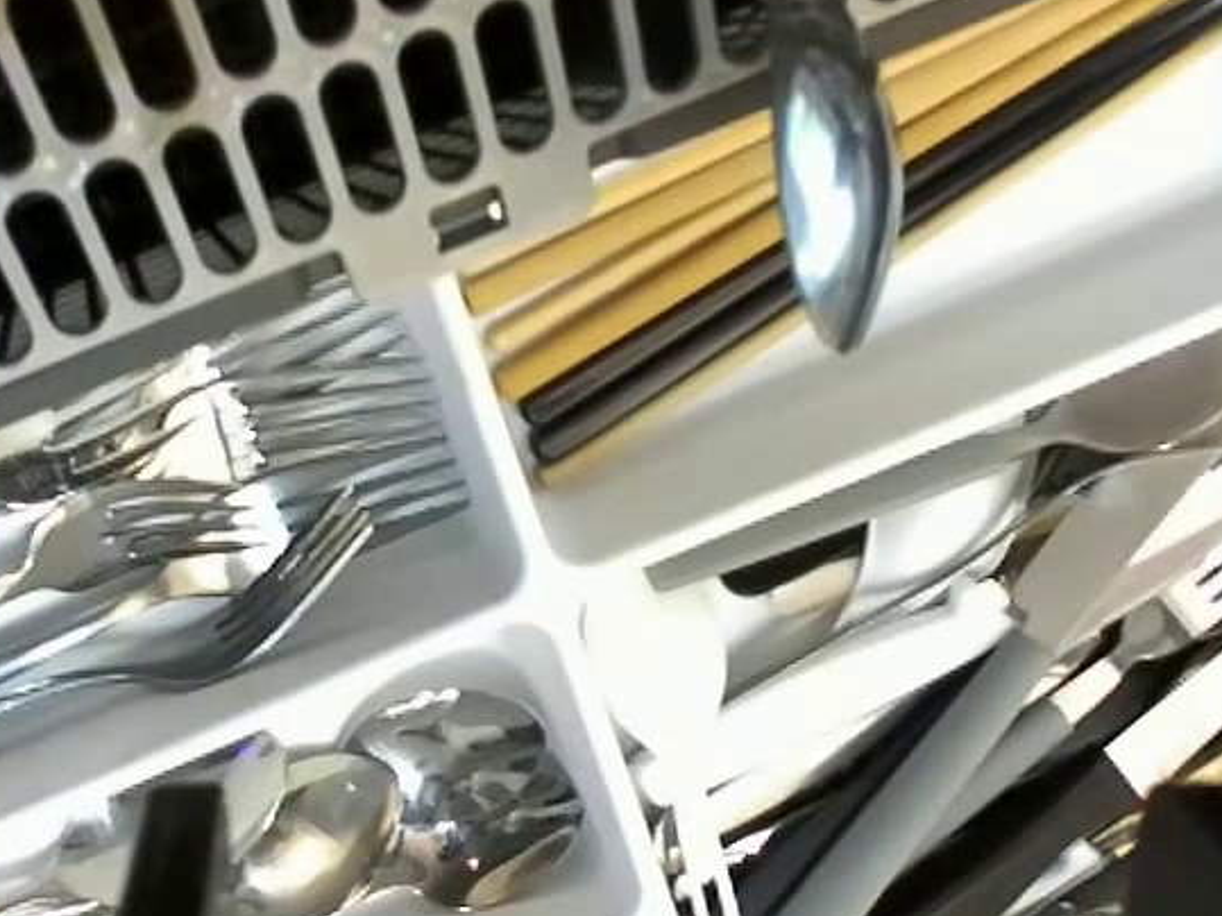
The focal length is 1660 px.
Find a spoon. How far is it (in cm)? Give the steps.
Location: (833, 159)
Edge pixels: (776, 171), (894, 152)
Size in pixels = sqrt((894 - 776)**2 + (171 - 152)**2) = 120 px
Physical size ~ 1.6 cm
Distance = focal length * physical size / size in pixels = 1660 * 1.6 / 120 = 22.1 cm
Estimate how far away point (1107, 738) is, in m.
0.444
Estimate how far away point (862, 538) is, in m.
0.421
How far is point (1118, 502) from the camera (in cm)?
41.2
